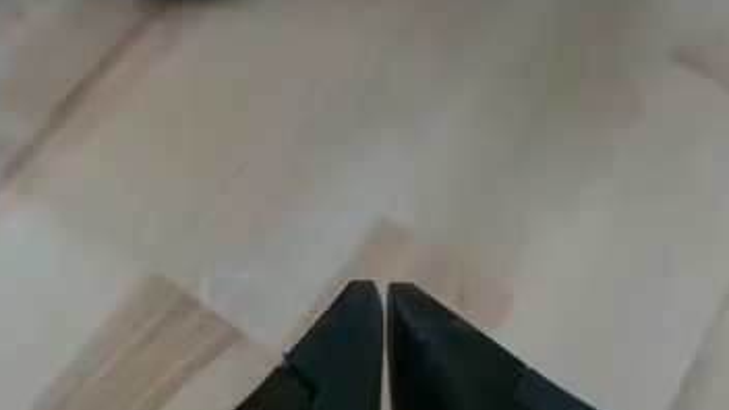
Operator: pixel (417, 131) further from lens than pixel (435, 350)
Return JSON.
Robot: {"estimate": true}
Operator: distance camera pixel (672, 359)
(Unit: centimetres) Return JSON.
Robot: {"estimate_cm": 17.6}
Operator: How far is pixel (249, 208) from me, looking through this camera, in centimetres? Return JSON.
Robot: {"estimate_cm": 18.9}
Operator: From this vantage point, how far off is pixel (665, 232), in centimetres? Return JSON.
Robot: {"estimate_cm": 19.0}
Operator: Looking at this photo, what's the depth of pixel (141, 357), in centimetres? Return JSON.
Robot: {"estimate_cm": 17.2}
